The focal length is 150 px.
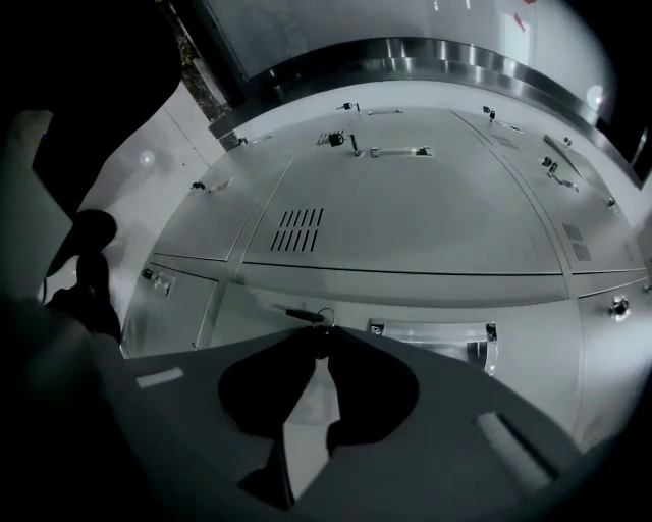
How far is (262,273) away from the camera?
0.559 ft

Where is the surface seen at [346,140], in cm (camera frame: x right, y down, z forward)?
(4.5, -25.7, 28.4)

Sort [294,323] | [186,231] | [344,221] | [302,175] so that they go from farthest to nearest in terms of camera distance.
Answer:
1. [186,231]
2. [302,175]
3. [344,221]
4. [294,323]

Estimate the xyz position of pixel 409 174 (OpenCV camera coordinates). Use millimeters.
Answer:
(117, -119, 187)

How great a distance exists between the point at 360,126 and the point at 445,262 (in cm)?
38.6

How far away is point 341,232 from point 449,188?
6.25 inches

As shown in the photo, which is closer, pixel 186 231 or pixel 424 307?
pixel 424 307

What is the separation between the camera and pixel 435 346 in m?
0.096

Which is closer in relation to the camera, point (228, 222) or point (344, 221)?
point (344, 221)

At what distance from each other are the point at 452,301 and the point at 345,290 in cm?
9.5

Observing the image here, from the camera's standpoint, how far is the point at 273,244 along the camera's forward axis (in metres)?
0.189

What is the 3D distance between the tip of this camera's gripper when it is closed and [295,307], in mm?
42

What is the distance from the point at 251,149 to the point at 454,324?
2.204ft

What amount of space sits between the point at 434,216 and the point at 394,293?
0.100 m

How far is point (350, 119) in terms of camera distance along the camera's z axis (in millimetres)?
355

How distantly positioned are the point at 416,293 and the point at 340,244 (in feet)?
0.286

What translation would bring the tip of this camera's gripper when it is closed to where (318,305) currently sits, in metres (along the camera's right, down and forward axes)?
(0.000, -0.010, 0.030)

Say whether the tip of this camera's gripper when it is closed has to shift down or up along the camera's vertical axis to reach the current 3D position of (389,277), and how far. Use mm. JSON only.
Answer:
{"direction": "up", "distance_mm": 36}

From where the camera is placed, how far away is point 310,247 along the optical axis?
0.169 m

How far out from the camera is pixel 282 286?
15.6cm

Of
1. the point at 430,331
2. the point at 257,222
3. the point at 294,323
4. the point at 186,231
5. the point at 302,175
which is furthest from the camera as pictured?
the point at 186,231

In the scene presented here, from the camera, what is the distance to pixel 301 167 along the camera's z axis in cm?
26.6

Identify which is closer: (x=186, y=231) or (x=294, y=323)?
(x=294, y=323)

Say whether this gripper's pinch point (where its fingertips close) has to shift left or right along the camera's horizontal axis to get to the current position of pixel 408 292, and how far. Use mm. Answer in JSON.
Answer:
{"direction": "right", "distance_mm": 77}

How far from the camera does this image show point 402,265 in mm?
133

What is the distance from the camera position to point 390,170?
0.656ft

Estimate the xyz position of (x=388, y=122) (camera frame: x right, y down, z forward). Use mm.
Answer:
(157, -342, 297)
